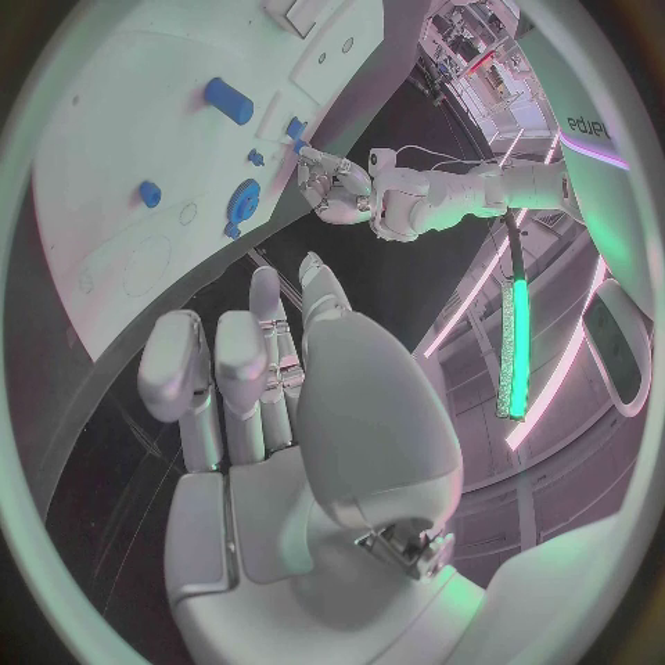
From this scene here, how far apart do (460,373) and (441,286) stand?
2.30m

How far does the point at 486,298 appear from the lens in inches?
106.31

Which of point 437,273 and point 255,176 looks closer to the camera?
point 255,176

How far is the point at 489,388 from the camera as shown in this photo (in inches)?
91.62

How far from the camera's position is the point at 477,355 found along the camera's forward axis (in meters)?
2.54

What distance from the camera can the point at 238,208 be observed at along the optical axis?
0.770 ft

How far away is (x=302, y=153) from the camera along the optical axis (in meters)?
0.26

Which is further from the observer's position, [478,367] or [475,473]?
[478,367]

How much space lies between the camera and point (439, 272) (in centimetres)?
124.3

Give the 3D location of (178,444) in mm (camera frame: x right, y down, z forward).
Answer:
(-606, 369, 574)

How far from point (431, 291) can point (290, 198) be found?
1.24 m

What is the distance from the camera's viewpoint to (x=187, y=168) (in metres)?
0.12

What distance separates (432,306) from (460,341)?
2139 mm

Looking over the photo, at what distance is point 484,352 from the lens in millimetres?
2040

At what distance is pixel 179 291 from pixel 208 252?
0.228ft

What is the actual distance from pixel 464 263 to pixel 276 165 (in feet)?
5.00

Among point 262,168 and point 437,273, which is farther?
point 437,273

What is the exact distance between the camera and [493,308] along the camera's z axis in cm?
257.0

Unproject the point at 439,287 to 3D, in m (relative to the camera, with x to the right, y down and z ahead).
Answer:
(0.887, -0.277, 1.285)

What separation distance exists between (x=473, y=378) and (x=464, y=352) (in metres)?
0.41

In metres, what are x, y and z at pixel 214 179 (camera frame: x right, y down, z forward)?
(-0.128, -0.140, 0.165)

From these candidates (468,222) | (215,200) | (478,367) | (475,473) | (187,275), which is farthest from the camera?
(478,367)

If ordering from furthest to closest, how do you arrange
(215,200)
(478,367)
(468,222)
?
1. (478,367)
2. (468,222)
3. (215,200)
